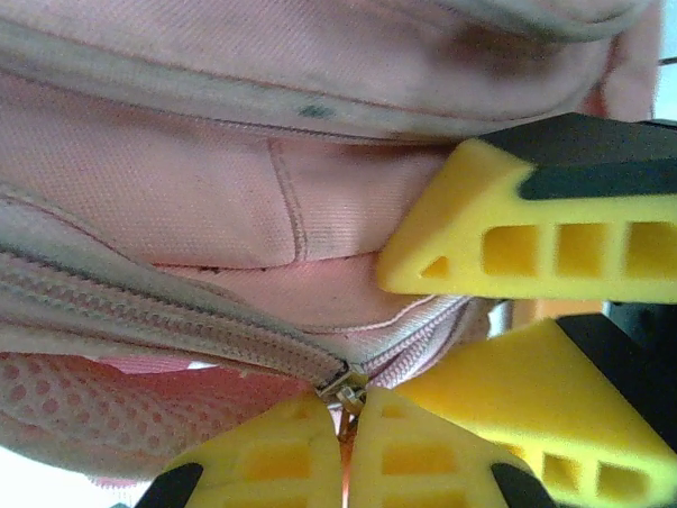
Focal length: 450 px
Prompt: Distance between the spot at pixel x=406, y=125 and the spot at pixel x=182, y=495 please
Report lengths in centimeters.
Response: 8.2 cm

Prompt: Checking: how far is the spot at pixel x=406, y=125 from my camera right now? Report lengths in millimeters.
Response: 100 mm

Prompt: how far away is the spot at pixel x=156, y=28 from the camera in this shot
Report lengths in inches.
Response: 2.8 in

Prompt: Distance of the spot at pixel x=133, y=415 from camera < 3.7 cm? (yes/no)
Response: no

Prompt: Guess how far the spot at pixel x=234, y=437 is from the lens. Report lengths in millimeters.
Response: 71 mm

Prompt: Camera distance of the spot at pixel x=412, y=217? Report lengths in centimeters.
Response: 10.2 cm

